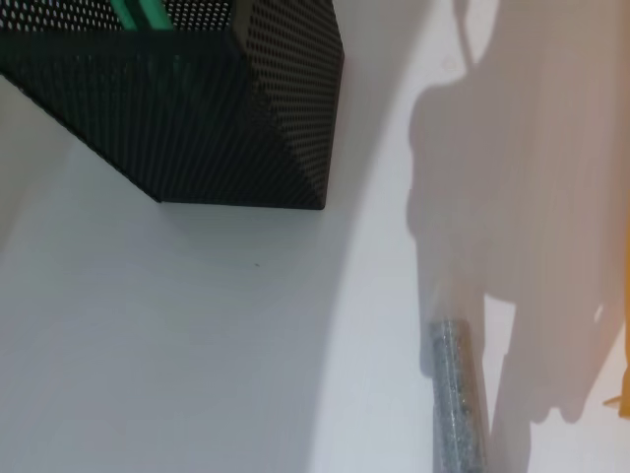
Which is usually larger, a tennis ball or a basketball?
A basketball

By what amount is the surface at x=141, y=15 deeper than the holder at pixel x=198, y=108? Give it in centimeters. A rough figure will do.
3 centimetres

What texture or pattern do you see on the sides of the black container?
A mesh of small holes

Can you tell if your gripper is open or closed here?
No, it can't be clearly seen

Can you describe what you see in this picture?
A black mesh container with something green inside stands on a white surface, with a grey speckled strip-like object, shadows and part of something orange at the right edge.

